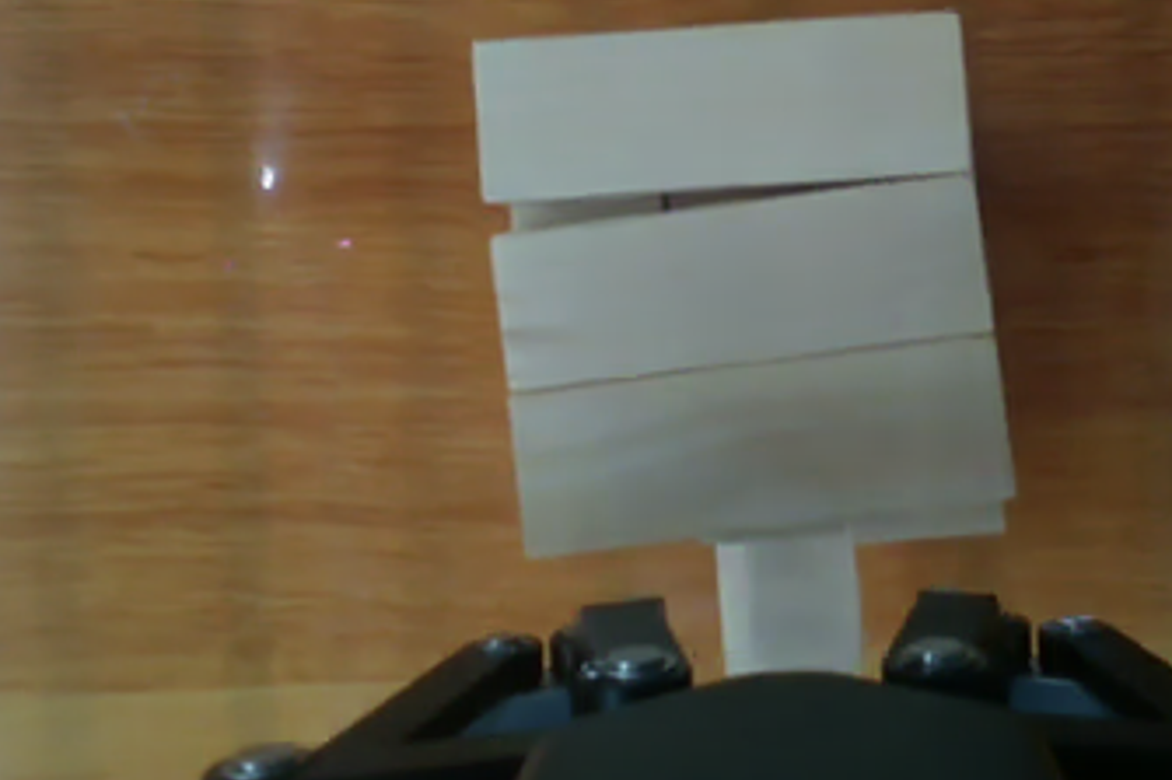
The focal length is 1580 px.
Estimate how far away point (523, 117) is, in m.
0.241
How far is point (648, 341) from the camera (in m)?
0.242
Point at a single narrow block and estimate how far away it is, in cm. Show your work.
Location: (788, 610)
Opposite edges: (723, 611), (859, 600)
Span in pixels = sqrt((859 - 723)**2 + (611 - 600)**2) = 136 px
True span ~ 2.4 cm
Depth = focal length * true span / span in pixels = 1580 * 2.4 / 136 = 27.9 cm
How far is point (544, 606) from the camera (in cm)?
33.9
